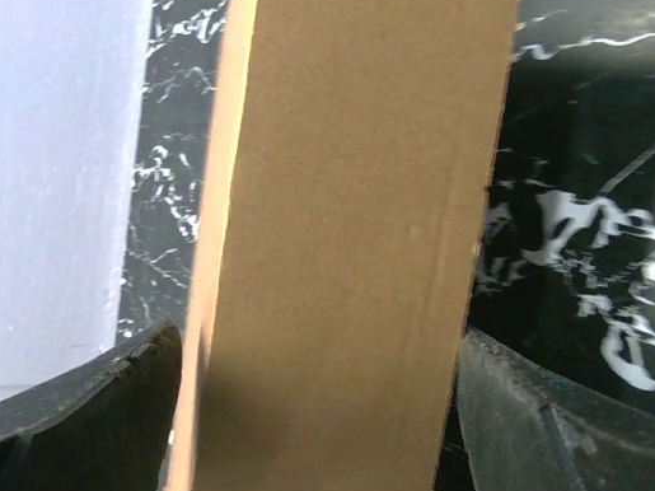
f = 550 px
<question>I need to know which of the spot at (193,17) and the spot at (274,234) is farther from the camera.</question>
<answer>That's the spot at (193,17).</answer>
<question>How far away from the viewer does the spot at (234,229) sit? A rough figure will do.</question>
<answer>That's 13 centimeters.</answer>
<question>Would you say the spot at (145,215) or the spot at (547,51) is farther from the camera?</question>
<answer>The spot at (145,215) is farther.</answer>
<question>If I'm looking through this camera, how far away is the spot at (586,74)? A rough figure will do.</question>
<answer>Close to 19 centimeters.</answer>
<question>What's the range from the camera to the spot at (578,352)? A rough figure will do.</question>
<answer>It's about 18 centimeters away.</answer>
